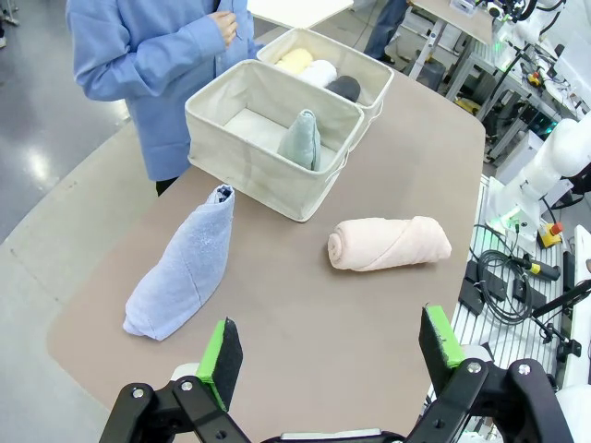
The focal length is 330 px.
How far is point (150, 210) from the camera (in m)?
0.571
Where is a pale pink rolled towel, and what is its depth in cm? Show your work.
Pixel: (388, 244)
Edge pixels: (386, 219), (391, 267)
Size in pixels = √((391 − 386)² + (267 − 219)²) = 48 px
True size ≈ 8.5 cm
Distance from the camera = focal length × true size ÷ size in pixels = 330 × 8.5 ÷ 48 = 58.4 cm
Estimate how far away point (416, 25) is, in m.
3.143
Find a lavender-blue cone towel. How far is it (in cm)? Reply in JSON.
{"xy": [185, 269], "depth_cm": 42.2}
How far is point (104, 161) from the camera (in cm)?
162.6
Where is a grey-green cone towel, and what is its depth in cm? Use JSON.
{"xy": [301, 141], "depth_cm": 55.8}
